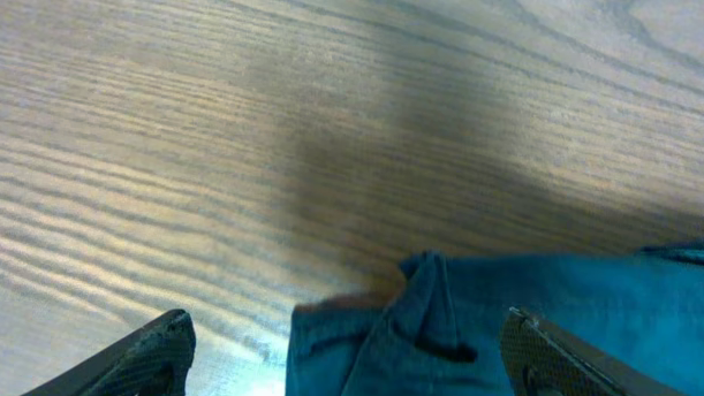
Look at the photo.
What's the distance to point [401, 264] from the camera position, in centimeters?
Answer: 20.0 centimeters
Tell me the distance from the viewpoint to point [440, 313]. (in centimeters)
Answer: 18.8 centimeters
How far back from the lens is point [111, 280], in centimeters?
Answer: 20.0 centimeters
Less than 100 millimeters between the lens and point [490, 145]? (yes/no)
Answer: no
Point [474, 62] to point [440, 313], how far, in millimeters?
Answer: 145 millimeters
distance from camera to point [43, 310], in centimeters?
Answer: 19.7 centimeters
